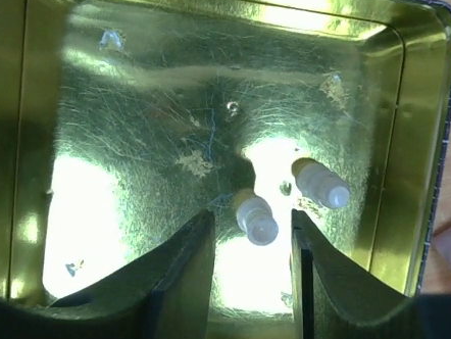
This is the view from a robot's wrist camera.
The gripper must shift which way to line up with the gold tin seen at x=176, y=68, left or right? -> Left!
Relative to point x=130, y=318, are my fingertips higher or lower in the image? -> Higher
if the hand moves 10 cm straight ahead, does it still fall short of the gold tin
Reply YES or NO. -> NO
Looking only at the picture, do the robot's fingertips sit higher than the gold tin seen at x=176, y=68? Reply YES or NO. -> NO
